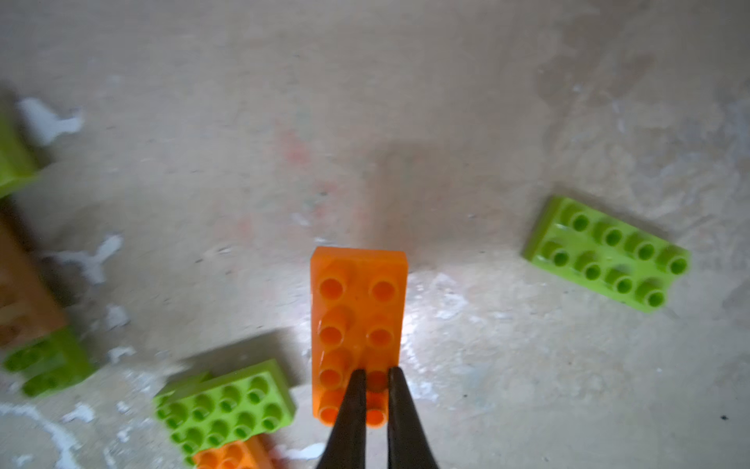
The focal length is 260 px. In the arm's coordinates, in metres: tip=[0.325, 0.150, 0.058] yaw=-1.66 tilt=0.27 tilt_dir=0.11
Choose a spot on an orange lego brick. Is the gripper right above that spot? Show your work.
Orange lego brick: at (357, 308)
Spot straight below the gripper: (380, 314)
Error right in the picture ≈ -0.005 m
Error up in the picture ≈ 0.028 m
Picture right, in the arm's axes = (cos(yaw), sin(yaw)) = (cos(-1.66), sin(-1.66)) = (-0.089, -0.996)
Picture up, in the arm's axes = (-sin(yaw), cos(yaw)) = (0.996, -0.089)
Move = error right × picture right + error up × picture up = -0.005 × (-0.089, -0.996) + 0.028 × (0.996, -0.089) = (0.028, 0.002) m
Target = tip + move = (0.325, 0.150) + (0.028, 0.002) = (0.353, 0.152) m
Length of the move = √(0.028² + 0.002²) = 0.028 m
Lined up (within 0.02 m)? 0.028 ≥ 0.02, so no
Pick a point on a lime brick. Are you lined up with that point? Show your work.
Lime brick: at (609, 254)
Spot straight below the gripper: (380, 314)
Error right in the picture ≈ 0.105 m
Error up in the picture ≈ 0.036 m
Picture right, in the arm's axes = (cos(yaw), sin(yaw)) = (cos(-1.66), sin(-1.66)) = (-0.089, -0.996)
Picture up, in the arm's axes = (-sin(yaw), cos(yaw)) = (0.996, -0.089)
Move = error right × picture right + error up × picture up = 0.105 × (-0.089, -0.996) + 0.036 × (0.996, -0.089) = (0.027, -0.108) m
Target = tip + move = (0.325, 0.150) + (0.027, -0.108) = (0.352, 0.042) m
Length of the move = √(0.027² + (-0.108)²) = 0.111 m
Lined up (within 0.02 m)? 0.111 ≥ 0.02, so no
